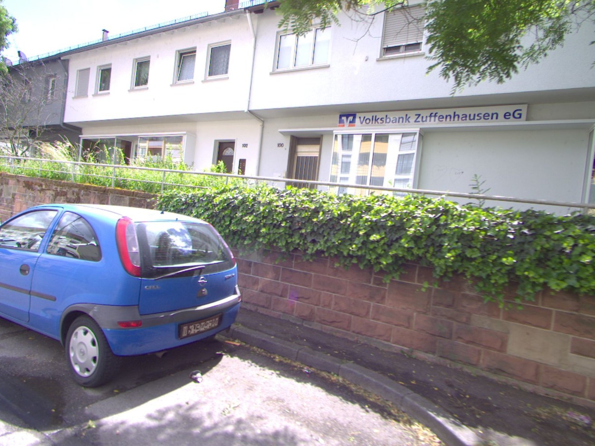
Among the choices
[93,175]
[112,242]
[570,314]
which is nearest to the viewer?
[112,242]

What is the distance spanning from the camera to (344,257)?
173 inches

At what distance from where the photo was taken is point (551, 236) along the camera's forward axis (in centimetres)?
338

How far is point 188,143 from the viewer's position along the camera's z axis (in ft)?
47.0

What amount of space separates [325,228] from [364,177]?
682cm

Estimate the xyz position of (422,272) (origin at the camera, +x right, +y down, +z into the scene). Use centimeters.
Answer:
(140, 54, 408)

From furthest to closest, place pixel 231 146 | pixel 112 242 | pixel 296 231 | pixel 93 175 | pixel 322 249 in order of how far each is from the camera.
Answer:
pixel 231 146 → pixel 93 175 → pixel 296 231 → pixel 322 249 → pixel 112 242

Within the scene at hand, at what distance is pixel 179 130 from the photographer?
1518cm

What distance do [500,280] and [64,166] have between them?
9175 mm

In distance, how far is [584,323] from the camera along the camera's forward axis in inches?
130

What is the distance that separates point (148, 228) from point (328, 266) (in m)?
2.25

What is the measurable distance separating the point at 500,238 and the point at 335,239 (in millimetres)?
1716

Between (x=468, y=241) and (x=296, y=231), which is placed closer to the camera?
(x=468, y=241)

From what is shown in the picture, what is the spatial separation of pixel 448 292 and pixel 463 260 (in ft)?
1.34

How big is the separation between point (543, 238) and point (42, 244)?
4.63m

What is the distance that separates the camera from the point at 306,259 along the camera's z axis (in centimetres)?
464

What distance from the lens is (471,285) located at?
3782 millimetres

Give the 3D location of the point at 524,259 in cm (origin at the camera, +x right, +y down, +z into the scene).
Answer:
(214, 33, 342)

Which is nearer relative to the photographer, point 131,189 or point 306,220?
point 306,220

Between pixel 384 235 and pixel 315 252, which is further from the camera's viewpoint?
pixel 315 252

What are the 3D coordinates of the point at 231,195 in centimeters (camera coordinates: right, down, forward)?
(-96, -39, 533)

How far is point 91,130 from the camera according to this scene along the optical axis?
1840 cm

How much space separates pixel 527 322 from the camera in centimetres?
352
